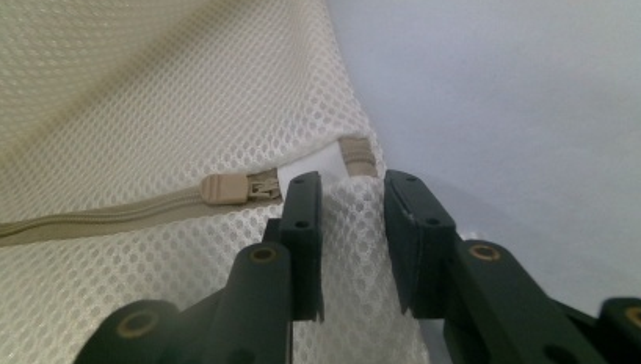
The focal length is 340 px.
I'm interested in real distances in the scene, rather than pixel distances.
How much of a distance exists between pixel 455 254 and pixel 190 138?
10.6 cm

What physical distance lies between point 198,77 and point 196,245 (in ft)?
0.29

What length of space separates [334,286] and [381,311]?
0.044 ft

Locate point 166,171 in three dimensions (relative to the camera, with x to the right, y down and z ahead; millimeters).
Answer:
(-55, -4, 123)

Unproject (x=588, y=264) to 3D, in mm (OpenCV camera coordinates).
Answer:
(78, 24, 98)

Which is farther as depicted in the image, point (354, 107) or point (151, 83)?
point (151, 83)

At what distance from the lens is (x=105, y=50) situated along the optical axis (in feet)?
0.51

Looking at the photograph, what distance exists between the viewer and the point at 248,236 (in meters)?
0.10

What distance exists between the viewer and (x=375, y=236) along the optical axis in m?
0.09

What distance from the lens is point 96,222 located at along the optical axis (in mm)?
118

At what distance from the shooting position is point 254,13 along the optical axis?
0.17 m

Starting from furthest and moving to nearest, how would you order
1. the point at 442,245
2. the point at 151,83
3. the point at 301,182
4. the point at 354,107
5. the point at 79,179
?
the point at 151,83, the point at 79,179, the point at 354,107, the point at 301,182, the point at 442,245

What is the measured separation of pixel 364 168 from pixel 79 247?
0.10m

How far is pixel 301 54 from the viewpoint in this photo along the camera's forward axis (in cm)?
14.3

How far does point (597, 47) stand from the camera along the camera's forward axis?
13.0cm

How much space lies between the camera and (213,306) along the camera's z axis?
61 mm

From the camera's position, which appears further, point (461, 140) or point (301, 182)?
point (461, 140)

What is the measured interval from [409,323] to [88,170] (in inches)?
5.31

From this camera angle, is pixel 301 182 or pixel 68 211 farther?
pixel 68 211

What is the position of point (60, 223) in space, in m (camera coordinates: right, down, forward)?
(-0.094, 0.015, 0.122)

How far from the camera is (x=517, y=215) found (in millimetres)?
108

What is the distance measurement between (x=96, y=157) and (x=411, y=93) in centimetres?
13.2

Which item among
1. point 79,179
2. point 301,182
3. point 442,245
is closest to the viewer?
point 442,245
